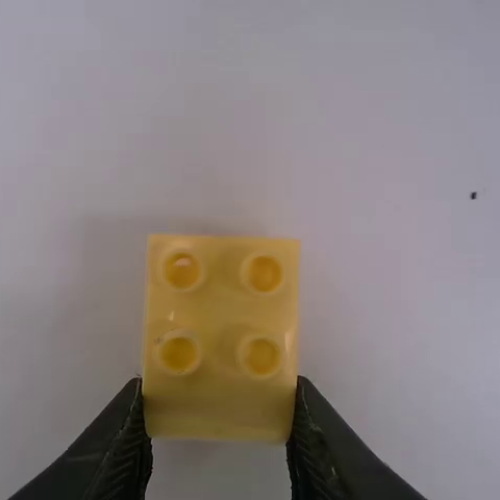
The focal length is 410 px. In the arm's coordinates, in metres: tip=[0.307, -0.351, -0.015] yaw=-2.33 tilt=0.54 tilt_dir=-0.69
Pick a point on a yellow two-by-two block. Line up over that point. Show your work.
Yellow two-by-two block: at (221, 339)
Going straight down, the gripper lands at: (212, 401)
Offset right in the picture ≈ 0.003 m
Offset up in the picture ≈ 0.016 m
Picture right, in the arm's axes = (cos(yaw), sin(yaw)) = (cos(-2.33), sin(-2.33)) = (-0.688, -0.725)
Picture up, in the arm's axes = (-sin(yaw), cos(yaw)) = (0.725, -0.688)
Move = offset right × picture right + offset up × picture up = 0.003 × (-0.688, -0.725) + 0.016 × (0.725, -0.688) = (0.010, -0.013) m
Goal = tip + move = (0.307, -0.351) + (0.010, -0.013) = (0.317, -0.364) m
Distance to move = √(0.010² + (-0.013)²) = 0.016 m
Lined up to begin with (within 0.02 m)? 0.016 < 0.02, so yes
